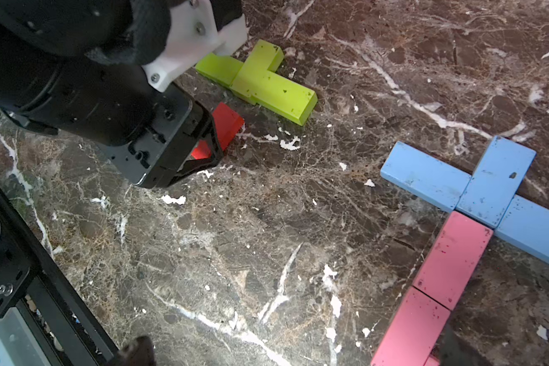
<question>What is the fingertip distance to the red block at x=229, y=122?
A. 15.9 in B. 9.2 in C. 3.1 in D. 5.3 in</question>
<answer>B</answer>
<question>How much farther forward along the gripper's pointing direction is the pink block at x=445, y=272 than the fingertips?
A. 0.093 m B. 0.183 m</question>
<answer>A</answer>
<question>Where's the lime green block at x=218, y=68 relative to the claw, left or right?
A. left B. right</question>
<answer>A</answer>
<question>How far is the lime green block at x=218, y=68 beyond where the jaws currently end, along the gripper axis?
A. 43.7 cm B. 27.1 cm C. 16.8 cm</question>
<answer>B</answer>
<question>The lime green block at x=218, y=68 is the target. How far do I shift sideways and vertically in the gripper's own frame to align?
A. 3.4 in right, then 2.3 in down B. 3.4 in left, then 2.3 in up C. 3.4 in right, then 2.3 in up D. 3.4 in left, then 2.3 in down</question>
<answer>B</answer>
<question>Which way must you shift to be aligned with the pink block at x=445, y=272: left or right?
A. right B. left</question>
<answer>A</answer>
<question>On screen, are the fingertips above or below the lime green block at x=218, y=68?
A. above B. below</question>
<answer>B</answer>
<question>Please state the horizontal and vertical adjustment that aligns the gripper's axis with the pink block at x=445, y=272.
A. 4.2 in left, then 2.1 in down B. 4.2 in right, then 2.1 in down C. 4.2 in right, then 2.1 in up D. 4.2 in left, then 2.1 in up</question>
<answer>B</answer>
